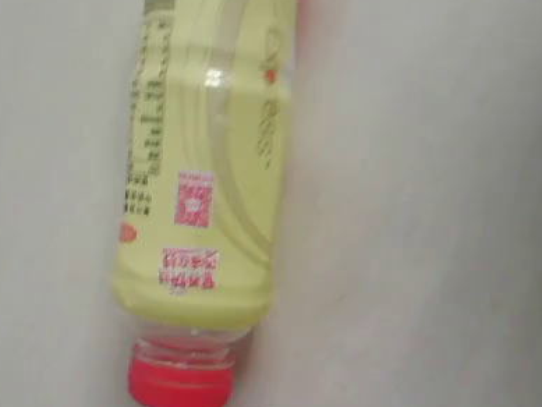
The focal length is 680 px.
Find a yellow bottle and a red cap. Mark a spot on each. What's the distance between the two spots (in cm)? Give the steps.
Yellow bottle: at (211, 84), depth ≈ 22.8 cm
Red cap: at (170, 388), depth ≈ 25.1 cm
Difference in the image plane ≈ 10.6 cm
Depth difference = 25.1 - 22.8 = 2.3 cm
Total distance = √(difference in the image plane² + depth difference²) = √(10.6² + 2.3²) = 10.8 cm
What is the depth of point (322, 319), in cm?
27.9
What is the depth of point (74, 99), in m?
0.32
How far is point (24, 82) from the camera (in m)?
0.33
